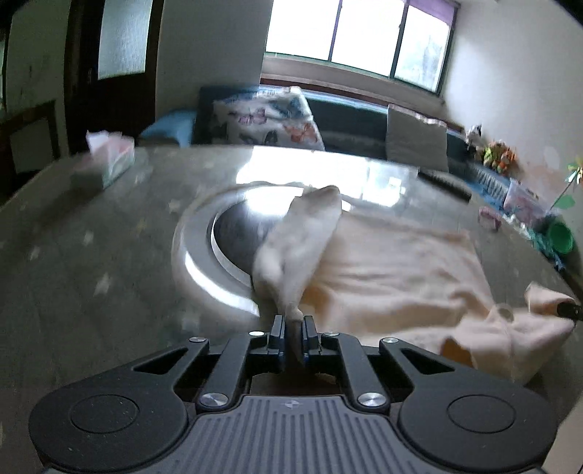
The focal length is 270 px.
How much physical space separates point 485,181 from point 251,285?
235.4cm

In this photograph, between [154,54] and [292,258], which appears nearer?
[292,258]

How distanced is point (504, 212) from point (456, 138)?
832 mm

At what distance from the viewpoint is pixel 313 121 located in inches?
62.73

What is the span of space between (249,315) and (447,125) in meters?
2.94

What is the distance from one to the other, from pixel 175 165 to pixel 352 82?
244.9 cm

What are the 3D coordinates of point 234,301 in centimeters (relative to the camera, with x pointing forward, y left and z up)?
(24.9, 5.6, -4.2)

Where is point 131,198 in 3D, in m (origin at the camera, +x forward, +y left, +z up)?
(0.358, 0.252, 0.090)

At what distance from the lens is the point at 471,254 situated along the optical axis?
36.2cm

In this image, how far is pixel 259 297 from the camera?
0.828ft

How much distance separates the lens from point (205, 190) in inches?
16.06

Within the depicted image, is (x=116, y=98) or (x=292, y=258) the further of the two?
(x=116, y=98)

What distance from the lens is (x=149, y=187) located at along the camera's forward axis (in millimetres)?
393

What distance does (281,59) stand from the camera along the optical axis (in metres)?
1.99

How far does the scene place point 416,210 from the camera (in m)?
0.48

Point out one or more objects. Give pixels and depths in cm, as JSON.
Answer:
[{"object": "butterfly cushion", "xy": [270, 120], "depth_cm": 144.5}, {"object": "tissue box", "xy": [108, 160], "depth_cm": 36.3}, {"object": "plain cushion", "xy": [415, 139], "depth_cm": 179.7}, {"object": "cream garment", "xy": [394, 269], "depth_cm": 29.3}, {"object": "quilted grey table", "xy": [90, 262], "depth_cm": 24.6}]

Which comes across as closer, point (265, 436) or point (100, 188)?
point (265, 436)

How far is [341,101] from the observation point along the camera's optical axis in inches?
67.93
